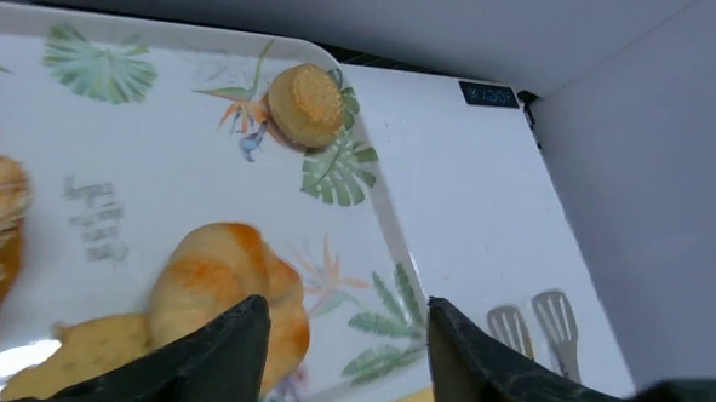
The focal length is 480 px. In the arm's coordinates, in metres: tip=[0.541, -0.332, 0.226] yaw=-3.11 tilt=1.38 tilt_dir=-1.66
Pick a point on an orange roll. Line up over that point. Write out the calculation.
Orange roll: at (227, 283)
Where the gripper would land: (181, 395)
Offset right in the picture: about 0.000 m
Offset up in the picture: about 0.053 m
Picture right, in the arm's axes = (cos(yaw), sin(yaw)) = (cos(-3.11), sin(-3.11)) = (-1.000, -0.032)
Picture up, in the arm's axes = (-sin(yaw), cos(yaw)) = (0.032, -1.000)
Move = offset right * picture right + offset up * picture up = 0.000 * (-1.000, -0.032) + 0.053 * (0.032, -1.000) = (0.002, -0.053) m
Target = tip + move = (0.541, -0.332) + (0.002, -0.053) = (0.543, -0.385) m
Distance to move = sqrt(0.002^2 + (-0.053)^2) = 0.053 m
Lined up to begin with (within 0.02 m)? 0.053 >= 0.02, so no
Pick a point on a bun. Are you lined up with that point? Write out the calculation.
Bun: at (305, 105)
Where the gripper would land: (181, 395)
Offset right in the picture: about 0.043 m
Offset up in the picture: about 0.217 m
Picture right, in the arm's axes = (cos(yaw), sin(yaw)) = (cos(-3.11), sin(-3.11)) = (-1.000, -0.032)
Picture up, in the arm's axes = (-sin(yaw), cos(yaw)) = (0.032, -1.000)
Move = offset right * picture right + offset up * picture up = 0.043 * (-1.000, -0.032) + 0.217 * (0.032, -1.000) = (-0.036, -0.218) m
Target = tip + move = (0.541, -0.332) + (-0.036, -0.218) = (0.505, -0.550) m
Distance to move = sqrt((-0.036)^2 + (-0.218)^2) = 0.221 m
Lined up (within 0.02 m)? 0.221 >= 0.02, so no
